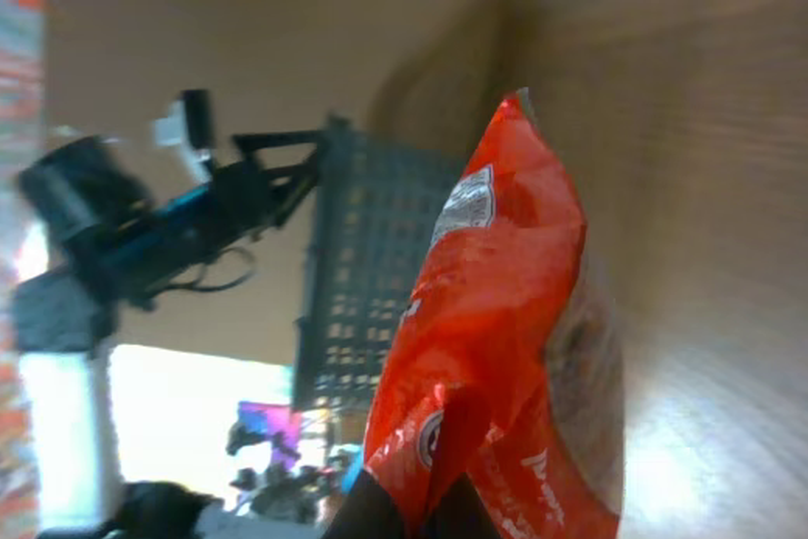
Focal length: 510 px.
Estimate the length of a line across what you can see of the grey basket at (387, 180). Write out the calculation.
True size: about 37.5 cm
Opposite edges: (305, 408), (395, 147)
Size in the image = sqrt((395 - 305)^2 + (408 - 147)^2) = 276 px
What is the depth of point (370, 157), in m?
0.620
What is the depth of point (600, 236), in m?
0.507
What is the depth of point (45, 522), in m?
0.460
